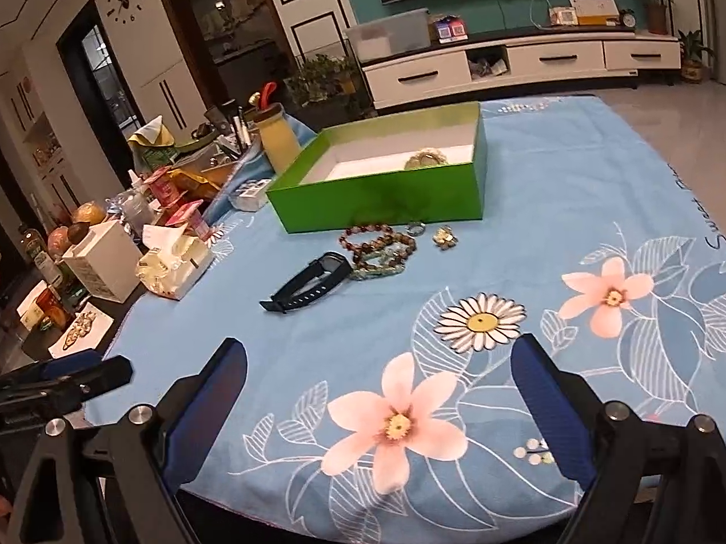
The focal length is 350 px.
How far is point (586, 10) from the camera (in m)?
1.558
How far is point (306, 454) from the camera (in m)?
0.228
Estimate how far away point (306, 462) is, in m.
0.222
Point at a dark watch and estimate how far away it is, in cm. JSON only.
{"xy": [330, 267], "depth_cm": 37.6}
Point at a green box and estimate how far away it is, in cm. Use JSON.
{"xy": [311, 198], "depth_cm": 43.5}
